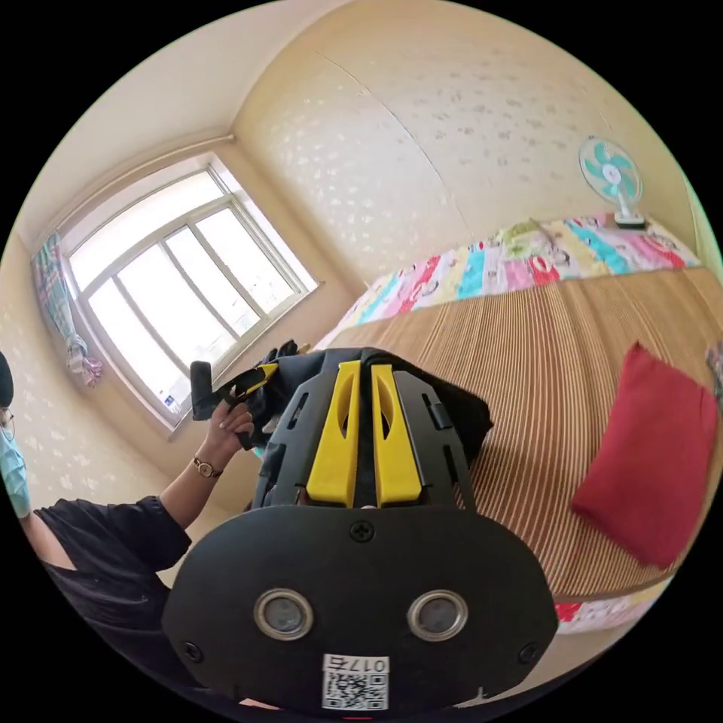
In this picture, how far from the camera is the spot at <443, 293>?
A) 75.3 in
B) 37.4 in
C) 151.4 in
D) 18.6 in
B
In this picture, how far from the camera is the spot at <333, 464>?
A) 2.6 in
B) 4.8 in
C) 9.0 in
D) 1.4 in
A
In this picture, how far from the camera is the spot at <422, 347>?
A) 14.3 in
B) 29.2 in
B
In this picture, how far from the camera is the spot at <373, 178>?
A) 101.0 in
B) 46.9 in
B
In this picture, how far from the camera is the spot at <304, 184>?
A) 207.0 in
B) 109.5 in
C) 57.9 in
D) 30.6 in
C
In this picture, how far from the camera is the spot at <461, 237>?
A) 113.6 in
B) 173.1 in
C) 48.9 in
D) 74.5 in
C
